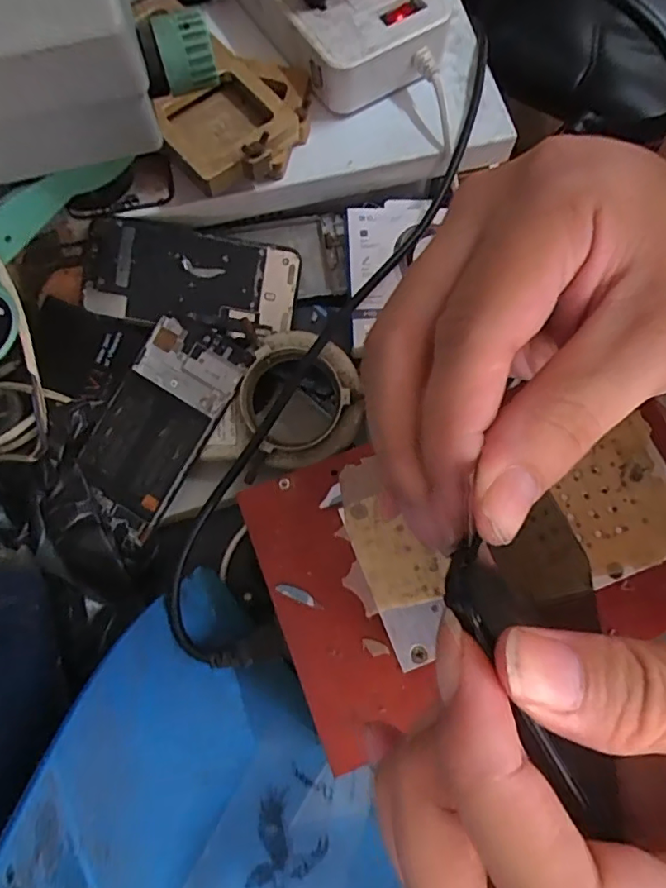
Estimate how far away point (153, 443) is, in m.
0.369
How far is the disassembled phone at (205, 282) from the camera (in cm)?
39.1
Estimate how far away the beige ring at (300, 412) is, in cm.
36.8
